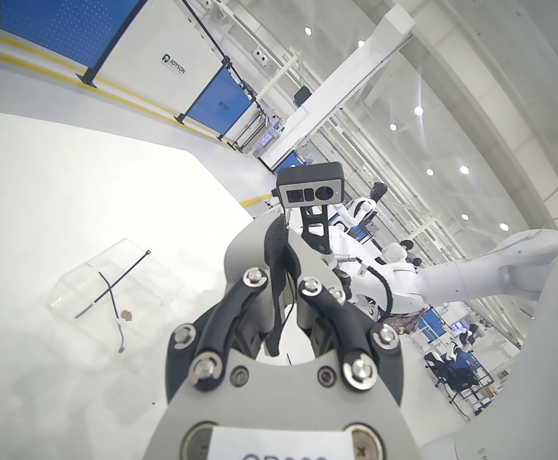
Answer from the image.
The distance from the camera to the point at x=160, y=140 is 2.2 meters.
The distance from the camera to the point at x=111, y=178 is 0.4 meters.
The distance from the camera to the point at x=196, y=221 is 0.5 meters.
The distance from the camera to the point at x=233, y=45 is 4.3 meters.
The distance from the camera to the point at x=100, y=73 is 1.8 meters.
The distance from the camera to the point at x=423, y=337 is 4.1 meters.
As the crow flies, the point at x=346, y=306 to the point at x=423, y=337 is 5.3 meters.
The point at x=160, y=140 and the point at x=196, y=221 sit about 2.2 meters from each other.
